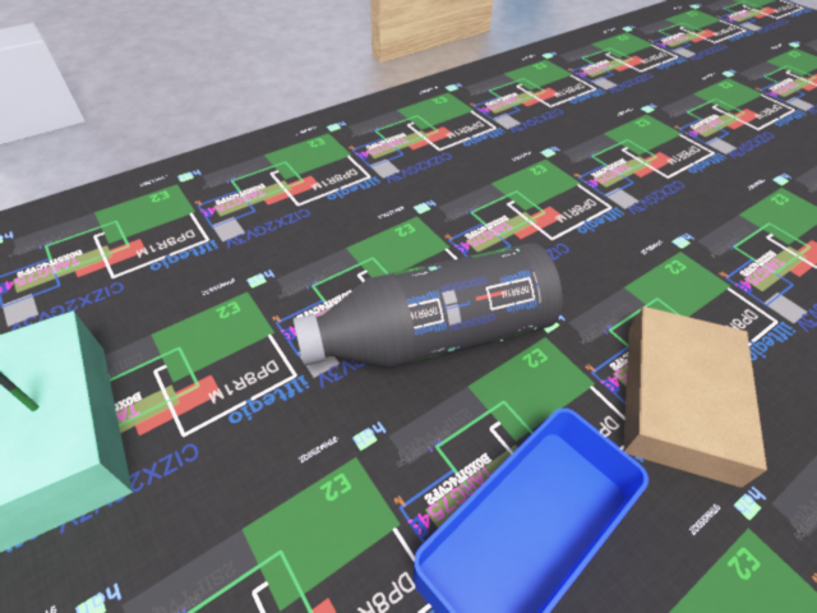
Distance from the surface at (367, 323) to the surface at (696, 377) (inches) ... 7.9 inches
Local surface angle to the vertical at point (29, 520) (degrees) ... 0°
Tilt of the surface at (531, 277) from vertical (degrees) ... 64°
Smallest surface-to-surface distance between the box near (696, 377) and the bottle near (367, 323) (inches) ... 2.1 inches
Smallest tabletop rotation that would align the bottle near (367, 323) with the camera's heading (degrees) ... 71°
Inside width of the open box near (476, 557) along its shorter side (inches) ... 2.1 inches
